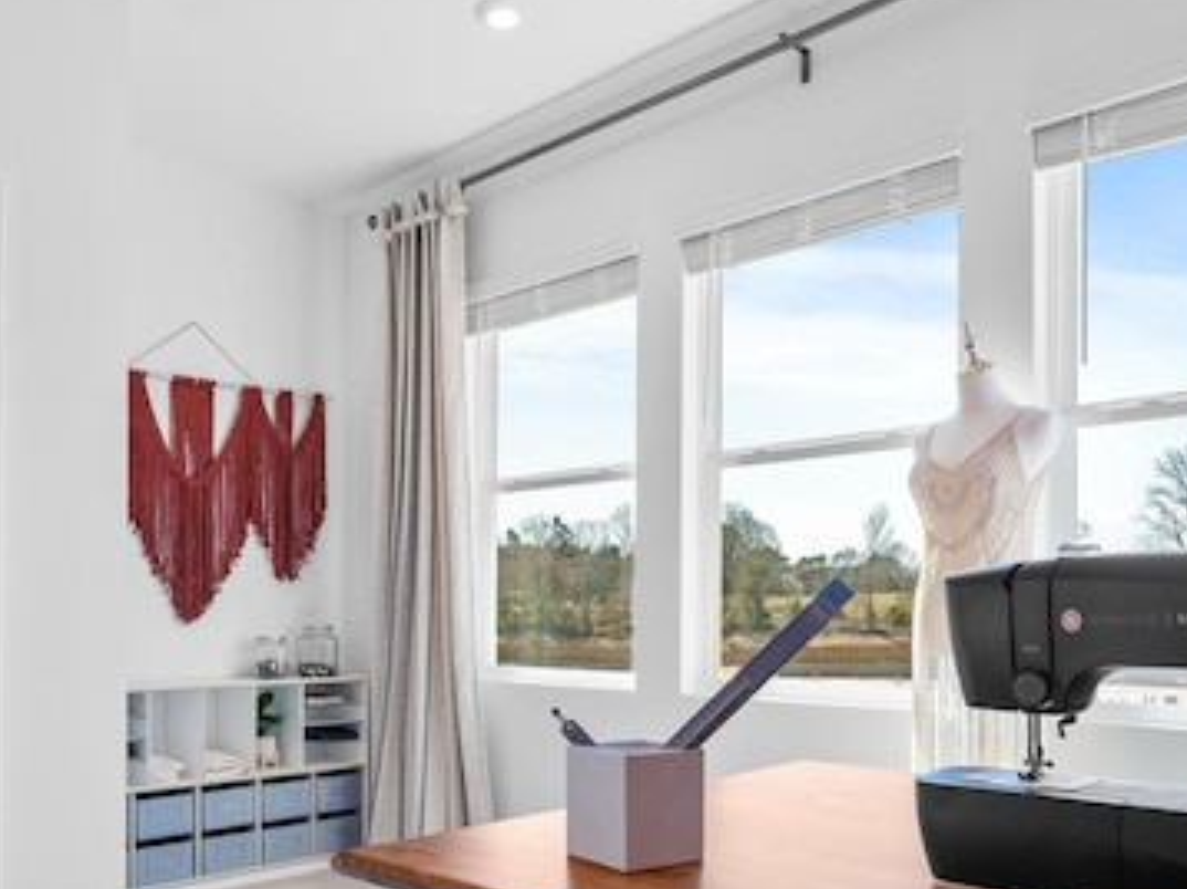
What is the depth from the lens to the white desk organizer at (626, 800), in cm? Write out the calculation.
Opposite edges: (565, 808), (705, 808)
Actual size parallel to the image plane ≈ 13.9 cm
Size in the image = 705 − 565 = 140 px
Focal length ≈ 1140 px
Distance = focal length × actual size ÷ size in the image = 1140 × 13.9 ÷ 140 = 113.2 cm
